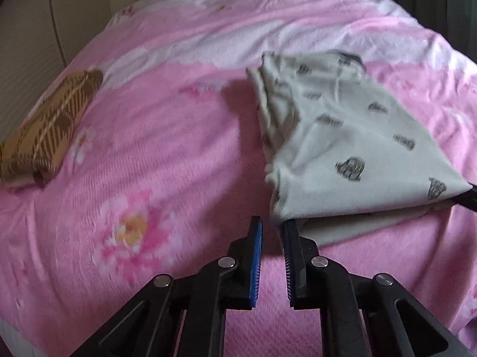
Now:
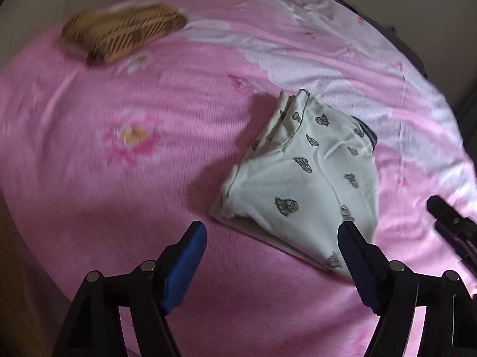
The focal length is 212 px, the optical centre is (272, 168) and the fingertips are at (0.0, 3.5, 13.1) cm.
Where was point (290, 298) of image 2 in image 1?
[417, 268]
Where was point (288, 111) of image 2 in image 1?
[268, 84]
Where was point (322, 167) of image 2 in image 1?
[345, 112]
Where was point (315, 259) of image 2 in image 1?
[417, 205]
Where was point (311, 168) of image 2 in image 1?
[338, 120]
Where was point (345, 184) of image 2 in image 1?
[375, 115]
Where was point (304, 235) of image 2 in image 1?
[392, 184]
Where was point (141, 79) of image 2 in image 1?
[95, 162]
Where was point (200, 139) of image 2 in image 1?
[203, 178]
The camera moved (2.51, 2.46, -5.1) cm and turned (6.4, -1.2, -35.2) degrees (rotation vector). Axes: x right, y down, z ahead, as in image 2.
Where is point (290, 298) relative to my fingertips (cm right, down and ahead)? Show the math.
In image 1: (417, 268)
Lens distortion: too large to triangulate
Depth by eye: about 15.3 cm
Right of the camera: about 1.6 cm
Down from the camera: about 10.8 cm
Offset = (right, down, depth) - fingertips = (1.6, 10.8, 15.3) - (0.0, 3.5, 13.1) = (1.6, 7.3, 2.2) cm
If I closed now, would that point be between the fingertips? no
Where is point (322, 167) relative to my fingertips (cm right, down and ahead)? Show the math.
In image 1: (345, 112)
Lens distortion: too large to triangulate
Depth by eye: about 23.7 cm
Right of the camera = (x - centre x) * depth / focal length = (322 - 272) * 23.7 / 212 = 5.6 cm
Down from the camera = (y - centre y) * depth / focal length = (167 - 168) * 23.7 / 212 = -0.1 cm
Offset = (right, down, depth) - fingertips = (5.6, -0.1, 23.7) - (0.0, 3.5, 13.1) = (5.6, -3.6, 10.6) cm
If I closed now, would that point be between the fingertips? no
